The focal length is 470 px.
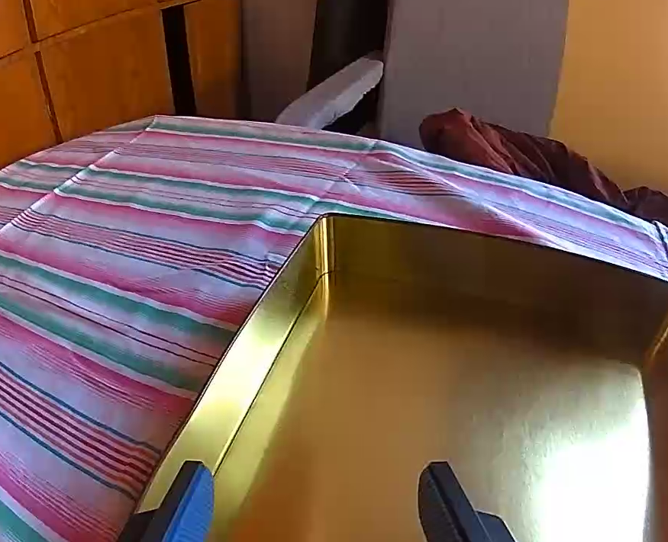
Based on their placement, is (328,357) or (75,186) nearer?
(328,357)

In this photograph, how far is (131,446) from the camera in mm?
232

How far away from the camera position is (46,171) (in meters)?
0.551

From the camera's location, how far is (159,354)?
29.1cm

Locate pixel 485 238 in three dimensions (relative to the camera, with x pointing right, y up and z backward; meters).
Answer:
(0.102, 0.024, -0.306)

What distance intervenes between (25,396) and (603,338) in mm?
406

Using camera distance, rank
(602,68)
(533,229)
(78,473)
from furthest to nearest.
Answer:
(602,68)
(533,229)
(78,473)

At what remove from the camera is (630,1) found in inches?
28.36

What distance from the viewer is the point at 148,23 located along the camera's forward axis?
0.908 meters

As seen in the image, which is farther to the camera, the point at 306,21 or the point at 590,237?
the point at 306,21

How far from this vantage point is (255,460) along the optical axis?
0.229m

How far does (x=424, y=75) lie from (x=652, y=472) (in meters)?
0.919

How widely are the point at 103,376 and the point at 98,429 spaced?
4.3 centimetres

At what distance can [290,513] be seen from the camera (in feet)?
0.673

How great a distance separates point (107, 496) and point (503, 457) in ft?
0.705

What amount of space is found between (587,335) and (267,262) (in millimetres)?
249

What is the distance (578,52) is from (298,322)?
2.892 ft

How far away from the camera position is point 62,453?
0.224 meters

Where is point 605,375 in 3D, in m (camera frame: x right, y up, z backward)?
(0.183, -0.063, -0.272)

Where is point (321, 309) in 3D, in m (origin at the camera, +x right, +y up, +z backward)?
(-0.009, -0.027, -0.321)

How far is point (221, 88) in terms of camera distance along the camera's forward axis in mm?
1225

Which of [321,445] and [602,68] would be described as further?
[602,68]

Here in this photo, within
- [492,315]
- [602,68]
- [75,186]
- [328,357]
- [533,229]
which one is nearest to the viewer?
[328,357]
